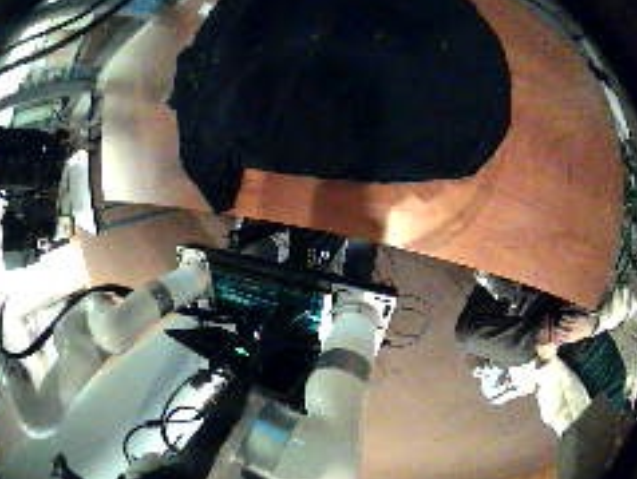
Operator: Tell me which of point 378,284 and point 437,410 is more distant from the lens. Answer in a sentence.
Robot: Looking at point 378,284 and point 437,410, the one further back is point 437,410.
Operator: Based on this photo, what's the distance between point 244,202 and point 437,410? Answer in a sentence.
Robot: distance from point 244,202 to point 437,410 is roughly 205.6cm
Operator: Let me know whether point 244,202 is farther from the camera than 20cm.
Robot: yep
